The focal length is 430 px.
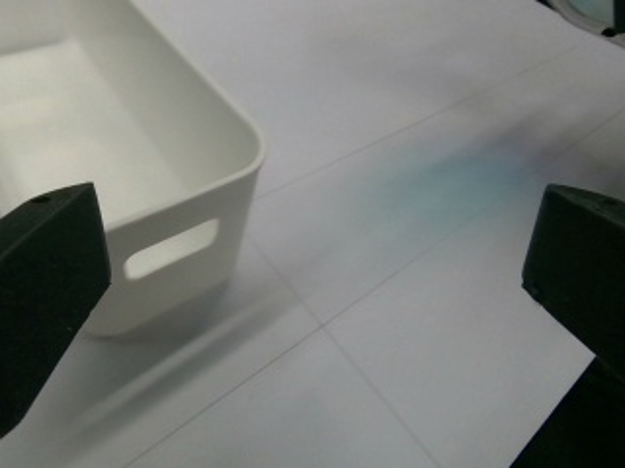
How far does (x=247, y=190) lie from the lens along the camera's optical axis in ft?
0.555

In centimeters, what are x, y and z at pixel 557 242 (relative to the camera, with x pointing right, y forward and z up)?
(4.7, 8.3, -0.2)

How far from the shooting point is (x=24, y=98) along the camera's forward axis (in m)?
0.284

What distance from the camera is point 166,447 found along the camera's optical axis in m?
0.182

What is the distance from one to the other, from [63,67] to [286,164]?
187 millimetres

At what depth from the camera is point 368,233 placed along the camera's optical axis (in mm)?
279

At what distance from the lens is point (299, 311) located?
0.236 meters

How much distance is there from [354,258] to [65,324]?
0.673 feet

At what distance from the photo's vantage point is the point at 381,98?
373mm

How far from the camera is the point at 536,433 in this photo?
0.733 ft

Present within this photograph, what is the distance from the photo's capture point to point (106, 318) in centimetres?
18.3

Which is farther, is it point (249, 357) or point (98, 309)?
point (249, 357)

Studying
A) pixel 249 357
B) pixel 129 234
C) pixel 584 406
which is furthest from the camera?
pixel 584 406

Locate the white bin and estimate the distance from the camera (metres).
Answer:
[100,147], 0.273 metres

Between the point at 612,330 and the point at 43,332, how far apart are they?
94 millimetres

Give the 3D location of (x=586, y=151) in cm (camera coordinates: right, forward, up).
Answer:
(24.3, 38.9, 7.4)

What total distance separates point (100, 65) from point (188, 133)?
0.462 feet

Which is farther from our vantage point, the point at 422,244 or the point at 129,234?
the point at 422,244
